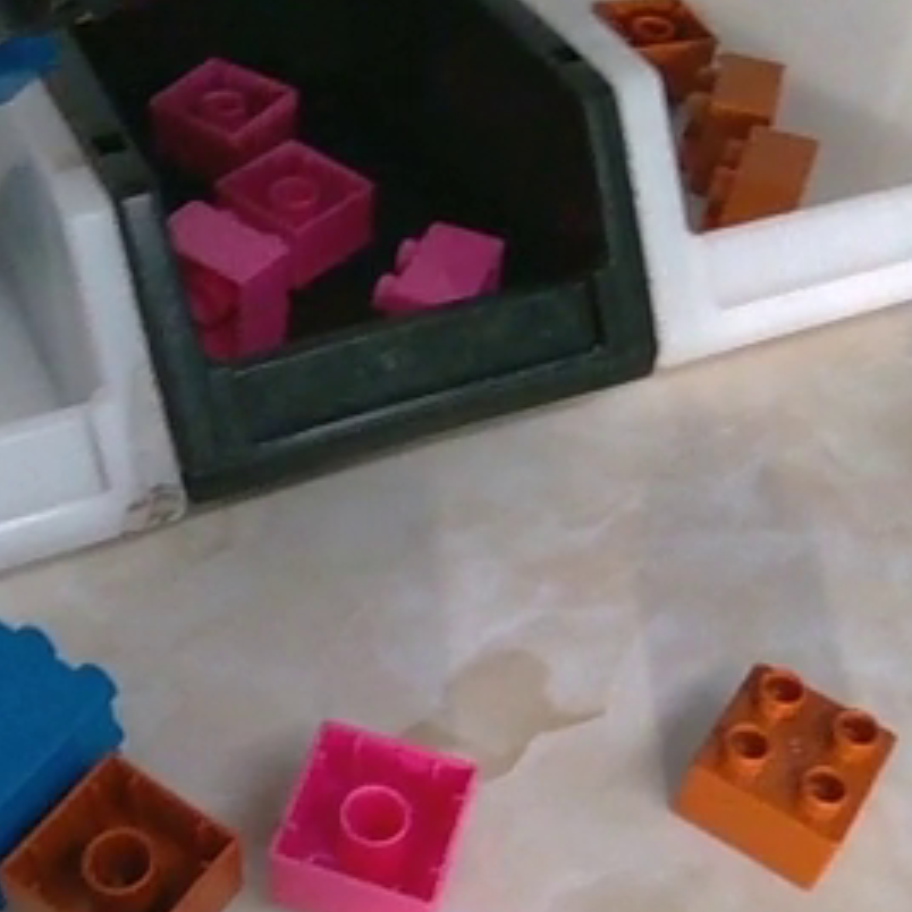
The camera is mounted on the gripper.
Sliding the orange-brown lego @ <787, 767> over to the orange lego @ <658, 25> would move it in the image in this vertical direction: up.
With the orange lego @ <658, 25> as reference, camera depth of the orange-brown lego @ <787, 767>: closer.
